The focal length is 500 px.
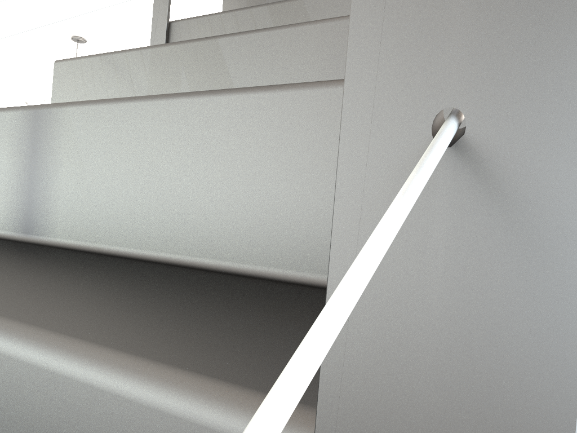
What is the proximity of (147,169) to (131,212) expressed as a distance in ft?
0.16

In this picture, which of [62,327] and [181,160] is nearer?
[62,327]

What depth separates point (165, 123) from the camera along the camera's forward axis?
0.49 metres

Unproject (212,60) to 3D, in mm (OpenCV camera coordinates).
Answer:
(-118, -262, 776)

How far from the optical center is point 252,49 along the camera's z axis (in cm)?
74

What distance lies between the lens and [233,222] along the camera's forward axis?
1.44ft

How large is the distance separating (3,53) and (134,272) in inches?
145

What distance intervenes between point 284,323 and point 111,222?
34cm

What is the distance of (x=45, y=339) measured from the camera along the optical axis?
179 mm

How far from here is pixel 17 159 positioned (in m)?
0.61

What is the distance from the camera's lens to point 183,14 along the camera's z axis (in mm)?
2460

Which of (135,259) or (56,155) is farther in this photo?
(56,155)

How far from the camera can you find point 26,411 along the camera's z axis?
0.18 m

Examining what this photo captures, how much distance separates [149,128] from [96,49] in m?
3.00

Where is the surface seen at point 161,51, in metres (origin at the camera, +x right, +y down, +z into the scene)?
(-0.21, -0.30, 0.83)

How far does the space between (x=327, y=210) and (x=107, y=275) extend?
0.56 feet

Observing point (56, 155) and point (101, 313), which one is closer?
point (101, 313)

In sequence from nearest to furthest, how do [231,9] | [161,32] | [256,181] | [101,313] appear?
1. [101,313]
2. [256,181]
3. [161,32]
4. [231,9]

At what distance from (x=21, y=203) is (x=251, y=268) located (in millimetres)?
345

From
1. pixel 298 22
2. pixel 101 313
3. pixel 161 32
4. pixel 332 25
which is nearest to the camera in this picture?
pixel 101 313

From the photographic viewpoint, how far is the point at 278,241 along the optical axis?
0.42 m

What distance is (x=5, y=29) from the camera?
2.89m

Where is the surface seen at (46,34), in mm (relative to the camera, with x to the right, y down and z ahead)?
(-1415, -1139, 2920)
